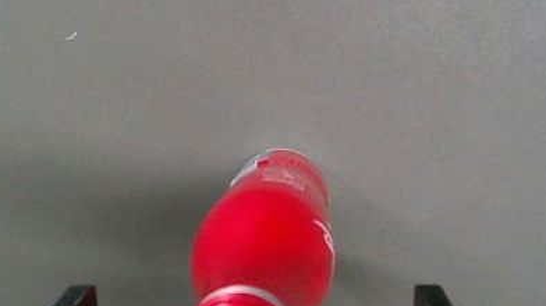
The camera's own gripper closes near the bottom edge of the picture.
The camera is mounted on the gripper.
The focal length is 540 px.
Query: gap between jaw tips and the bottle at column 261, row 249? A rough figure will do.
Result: about 2 cm
